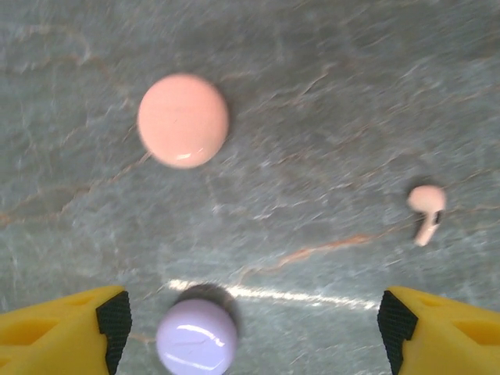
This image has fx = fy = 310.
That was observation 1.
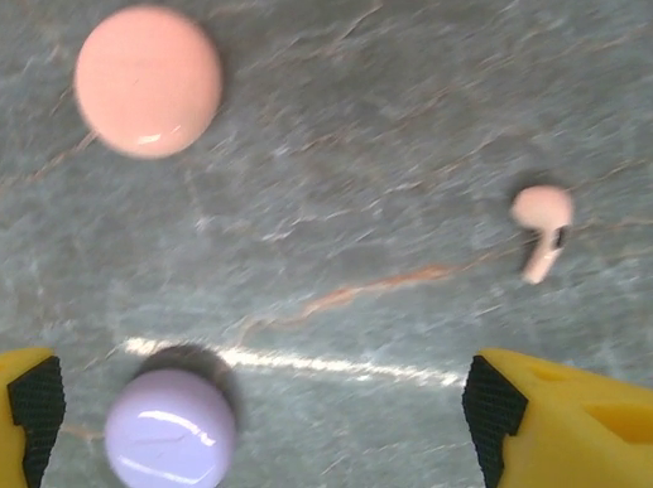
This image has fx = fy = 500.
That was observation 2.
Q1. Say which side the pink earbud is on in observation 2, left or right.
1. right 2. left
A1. 1

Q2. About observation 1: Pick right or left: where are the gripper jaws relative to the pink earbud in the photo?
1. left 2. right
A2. 1

